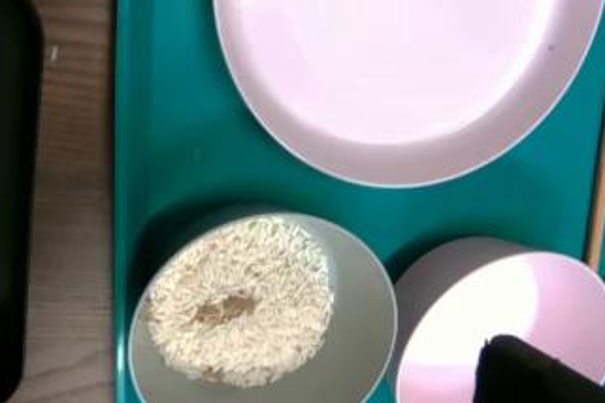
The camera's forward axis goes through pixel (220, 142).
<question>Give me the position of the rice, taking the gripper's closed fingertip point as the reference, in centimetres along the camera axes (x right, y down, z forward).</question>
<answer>(1.1, 3.7, 19.5)</answer>
